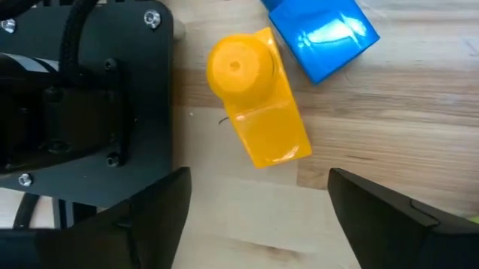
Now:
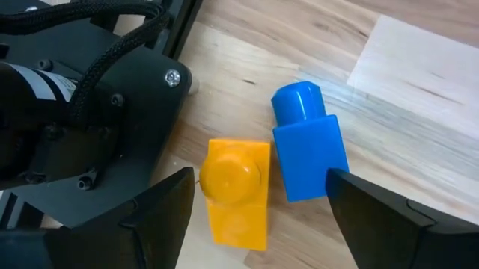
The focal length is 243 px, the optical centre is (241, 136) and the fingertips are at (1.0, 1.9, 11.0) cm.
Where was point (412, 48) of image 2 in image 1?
out of view
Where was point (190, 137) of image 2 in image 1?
[195, 82]
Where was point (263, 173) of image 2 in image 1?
[275, 60]
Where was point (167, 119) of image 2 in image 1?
[163, 66]
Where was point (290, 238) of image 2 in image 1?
[336, 139]
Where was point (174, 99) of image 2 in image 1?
[162, 41]
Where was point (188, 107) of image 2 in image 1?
[182, 53]
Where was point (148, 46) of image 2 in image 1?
[119, 1]
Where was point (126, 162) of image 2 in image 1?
[143, 127]
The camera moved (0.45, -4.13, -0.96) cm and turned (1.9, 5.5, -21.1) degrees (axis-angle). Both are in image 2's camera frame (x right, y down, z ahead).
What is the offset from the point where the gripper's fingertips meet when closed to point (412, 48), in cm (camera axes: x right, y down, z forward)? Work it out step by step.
Same point in image 1: out of view, so can't triangulate
Depth ≈ 13.3 cm
Right of the camera ≈ 9.5 cm
Down from the camera ≈ -4.9 cm
Offset = (right, down, depth) - fingertips = (9.5, -4.9, 13.3) - (1.0, 1.9, 11.0) = (8.5, -6.8, 2.3) cm
Is that point where the fingertips would close? no
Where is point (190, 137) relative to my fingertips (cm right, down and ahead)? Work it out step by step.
Same point in image 1: (195, 82)
Lens distortion: small
Corrected for the turn = (195, 82) rotated by (-1.9, -5.5, 21.1) degrees = (193, 72)
Shift in y = 72 - 137 = -65 px
Pixels from centre = 72 - 136 = -64 px
Depth = (focal length · move down - pixels from centre · move ahead) / shift = (243 · (-4.13) - (-64) · (-0.96)) / (-65) = (-1003.59 - 61.44) / (-65) = -1065.03 / (-65) = 16.4 cm
Right of the camera = (x - centre x) · depth / focal length = (190 - 241) · 16.4 / 243 = -3.4 cm
Down from the camera = (y - centre y) · depth / focal length = (137 - 136) · 16.4 / 243 = 0.1 cm
Offset = (right, down, depth) - fingertips = (-3.4, 0.1, 16.4) - (1.0, 1.9, 11.0) = (-4.4, -1.8, 5.4) cm
Is that point where the fingertips would close? no
